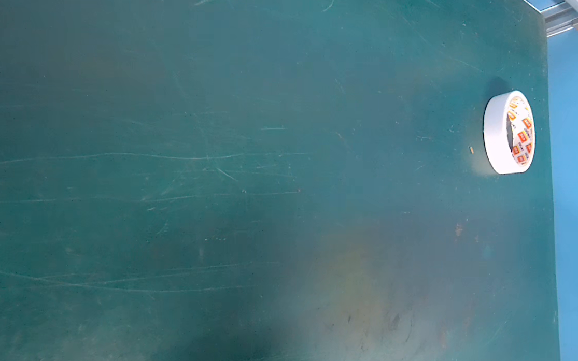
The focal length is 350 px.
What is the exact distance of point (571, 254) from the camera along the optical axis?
513 millimetres

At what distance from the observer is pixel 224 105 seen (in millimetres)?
216

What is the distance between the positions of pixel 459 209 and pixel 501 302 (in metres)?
0.145

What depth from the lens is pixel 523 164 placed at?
40.1 centimetres

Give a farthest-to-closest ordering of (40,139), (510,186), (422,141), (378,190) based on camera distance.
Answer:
(510,186) > (422,141) > (378,190) > (40,139)

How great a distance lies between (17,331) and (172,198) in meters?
0.080

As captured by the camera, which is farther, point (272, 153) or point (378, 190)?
point (378, 190)

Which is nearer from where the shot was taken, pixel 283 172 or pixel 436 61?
pixel 283 172

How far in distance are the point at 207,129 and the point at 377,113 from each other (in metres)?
0.146

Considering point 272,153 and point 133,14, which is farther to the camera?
point 272,153

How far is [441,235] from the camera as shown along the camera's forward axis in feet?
1.086

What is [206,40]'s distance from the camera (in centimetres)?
21.4

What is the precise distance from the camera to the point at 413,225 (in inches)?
12.09

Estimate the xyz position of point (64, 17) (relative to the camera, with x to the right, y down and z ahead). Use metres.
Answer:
(-0.098, -0.067, 0.180)

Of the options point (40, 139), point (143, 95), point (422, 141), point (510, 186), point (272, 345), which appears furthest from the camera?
point (510, 186)

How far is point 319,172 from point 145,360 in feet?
0.480

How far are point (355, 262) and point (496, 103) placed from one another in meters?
0.272

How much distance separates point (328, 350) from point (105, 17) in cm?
22.8

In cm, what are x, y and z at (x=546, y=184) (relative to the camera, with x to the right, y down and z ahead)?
(40.4, 0.5, 49.4)

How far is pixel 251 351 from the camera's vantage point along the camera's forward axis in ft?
0.700

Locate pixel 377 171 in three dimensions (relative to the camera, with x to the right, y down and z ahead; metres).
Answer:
(0.075, -0.006, 0.284)

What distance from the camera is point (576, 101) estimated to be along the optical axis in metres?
0.524

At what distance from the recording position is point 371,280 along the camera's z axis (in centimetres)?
27.2
